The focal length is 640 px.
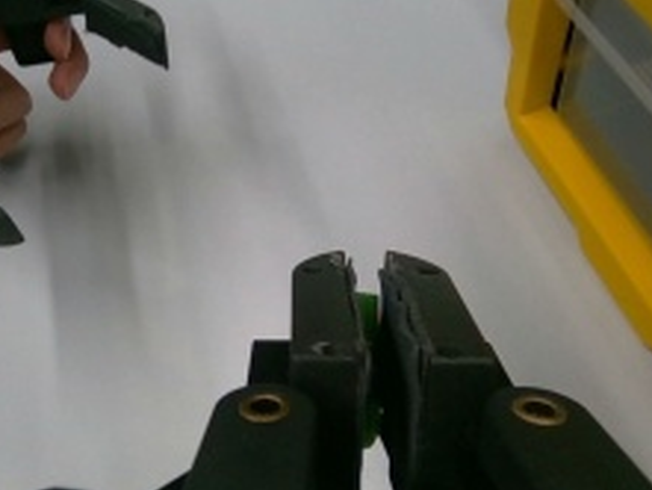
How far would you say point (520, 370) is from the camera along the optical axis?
10.20 inches

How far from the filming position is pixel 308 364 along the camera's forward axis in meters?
0.075

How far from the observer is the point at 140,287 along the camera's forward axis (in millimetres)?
301

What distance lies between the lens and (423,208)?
1.004ft

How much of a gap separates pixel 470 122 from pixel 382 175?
55mm

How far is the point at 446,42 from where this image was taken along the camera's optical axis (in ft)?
1.189

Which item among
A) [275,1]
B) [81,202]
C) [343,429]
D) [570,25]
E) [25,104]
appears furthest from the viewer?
[275,1]

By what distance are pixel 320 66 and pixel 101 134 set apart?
128 millimetres

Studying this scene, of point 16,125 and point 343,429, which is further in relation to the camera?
point 16,125

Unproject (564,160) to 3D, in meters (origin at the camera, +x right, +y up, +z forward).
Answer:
(0.102, 0.036, 0.280)

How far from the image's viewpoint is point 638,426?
242 millimetres

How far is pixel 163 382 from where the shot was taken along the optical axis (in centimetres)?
27.4

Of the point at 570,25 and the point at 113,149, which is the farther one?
the point at 113,149

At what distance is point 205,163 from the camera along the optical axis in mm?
336

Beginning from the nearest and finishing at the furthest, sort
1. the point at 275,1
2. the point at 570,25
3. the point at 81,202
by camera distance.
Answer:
the point at 570,25, the point at 81,202, the point at 275,1

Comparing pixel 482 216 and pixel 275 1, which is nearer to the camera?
pixel 482 216

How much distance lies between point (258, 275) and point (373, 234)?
0.187 feet

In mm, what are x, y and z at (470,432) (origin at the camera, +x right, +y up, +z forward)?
(17, -22, 75)

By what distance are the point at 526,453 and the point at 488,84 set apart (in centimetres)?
30.6

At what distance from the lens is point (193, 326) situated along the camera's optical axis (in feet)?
0.941

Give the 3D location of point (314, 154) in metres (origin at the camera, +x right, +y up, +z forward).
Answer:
(-0.006, 0.046, 0.331)

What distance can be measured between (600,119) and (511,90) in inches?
1.91

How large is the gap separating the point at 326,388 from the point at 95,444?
0.221m
